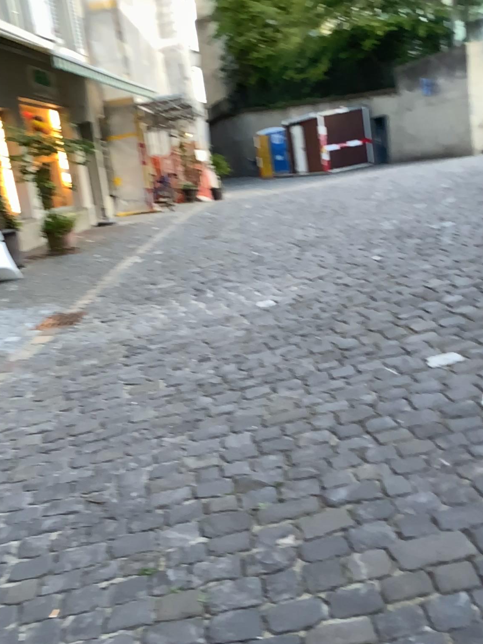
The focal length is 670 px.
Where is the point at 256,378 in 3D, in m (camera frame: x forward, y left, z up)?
(3.50, -0.08, -0.29)

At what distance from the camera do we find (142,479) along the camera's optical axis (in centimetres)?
269

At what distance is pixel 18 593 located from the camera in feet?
6.99

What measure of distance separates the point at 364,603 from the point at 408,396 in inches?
50.2

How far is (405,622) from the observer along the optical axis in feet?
5.58

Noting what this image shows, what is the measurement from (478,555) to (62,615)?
47.3 inches

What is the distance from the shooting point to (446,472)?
230 centimetres

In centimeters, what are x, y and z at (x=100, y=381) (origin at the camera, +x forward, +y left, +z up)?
(395, 83, -35)

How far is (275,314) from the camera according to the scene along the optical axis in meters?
4.57

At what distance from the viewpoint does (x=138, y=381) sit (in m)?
3.82

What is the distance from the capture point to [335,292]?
4.81m

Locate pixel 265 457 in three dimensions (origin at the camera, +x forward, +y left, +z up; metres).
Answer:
(2.67, -0.10, -0.53)

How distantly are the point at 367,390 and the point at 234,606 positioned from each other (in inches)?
55.8

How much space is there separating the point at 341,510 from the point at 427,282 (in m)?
2.65

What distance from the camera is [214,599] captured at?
1.93m

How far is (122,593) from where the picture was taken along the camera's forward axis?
2028 mm

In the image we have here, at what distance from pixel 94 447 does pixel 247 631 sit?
148 centimetres
